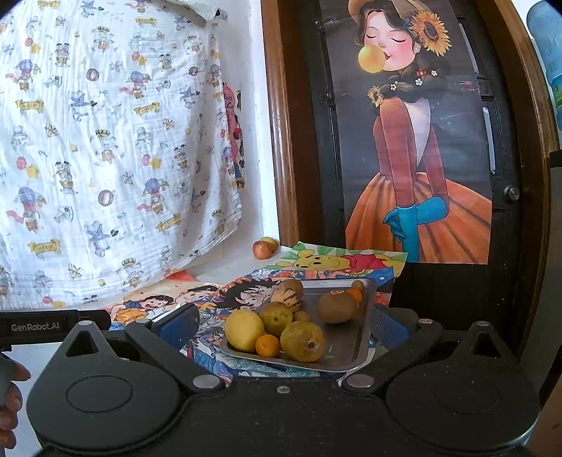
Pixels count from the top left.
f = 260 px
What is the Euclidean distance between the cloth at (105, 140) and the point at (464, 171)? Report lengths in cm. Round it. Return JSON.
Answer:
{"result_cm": 109}
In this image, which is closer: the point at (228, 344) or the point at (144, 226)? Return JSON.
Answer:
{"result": "point at (228, 344)"}
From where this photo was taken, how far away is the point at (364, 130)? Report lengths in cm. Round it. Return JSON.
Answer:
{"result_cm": 92}
